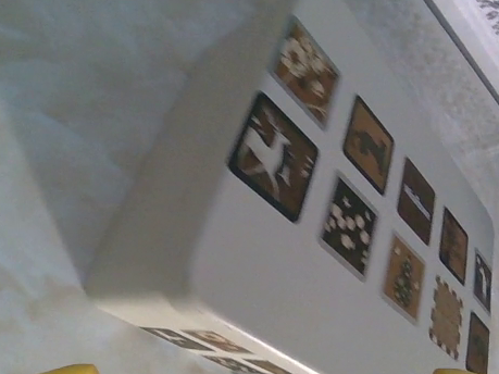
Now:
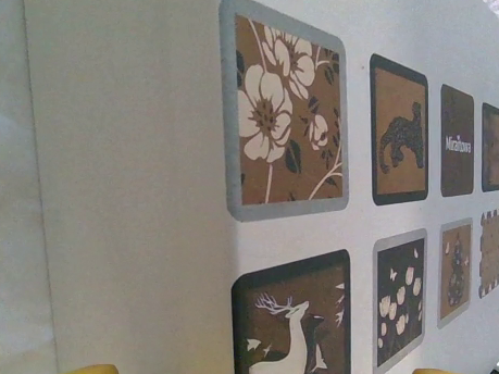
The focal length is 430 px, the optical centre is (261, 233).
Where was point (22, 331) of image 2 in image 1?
[67, 272]
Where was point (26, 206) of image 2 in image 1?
[78, 188]
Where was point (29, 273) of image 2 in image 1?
[76, 233]
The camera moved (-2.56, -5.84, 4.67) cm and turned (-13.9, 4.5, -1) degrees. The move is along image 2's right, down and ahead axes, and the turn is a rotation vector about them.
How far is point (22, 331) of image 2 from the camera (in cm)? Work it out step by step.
In image 1: (67, 272)
Lens distortion: small
Without the rotation = (67, 272) rotated by (13.9, -4.5, 1) degrees = (23, 163)
Parallax in y = 163 - 331 = -168 px
Pixels from centre = 163 - 233 = -70 px
Depth = (focal length * move down - pixels from centre * move ahead) / parallax = (430 * (-5.84) - (-70) * 4.67) / (-168) = (-2511.2 - (-326.9)) / (-168) = -2184.3 / (-168) = 13.0 cm
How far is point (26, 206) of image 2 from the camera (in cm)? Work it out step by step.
In image 1: (78, 188)
Lens distortion: small
Without the rotation = (78, 188) rotated by (13.9, -4.5, 1) degrees = (26, 69)
Parallax in y = 69 - 206 = -137 px
Pixels from centre = 69 - 233 = -164 px
Depth = (focal length * move down - pixels from centre * move ahead) / parallax = (430 * (-5.84) - (-164) * 4.67) / (-137) = (-2511.2 - (-765.88)) / (-137) = -1745.32 / (-137) = 12.7 cm
